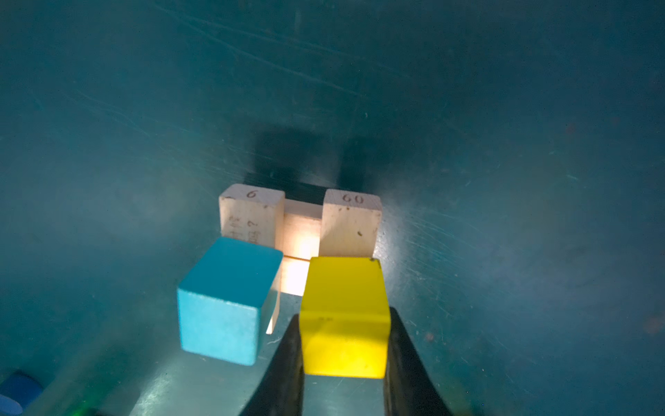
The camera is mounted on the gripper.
Give the up/down error between the gripper's forward axis and the yellow cube @ (344, 316), measured in the wrist camera view. (in millimetres) Roughly is fine.
up: 19
Is the teal cube @ (224, 299) at a distance of less than 30 millimetres from the tips of the gripper fingers? Write 1 for yes and 0 for no.
0
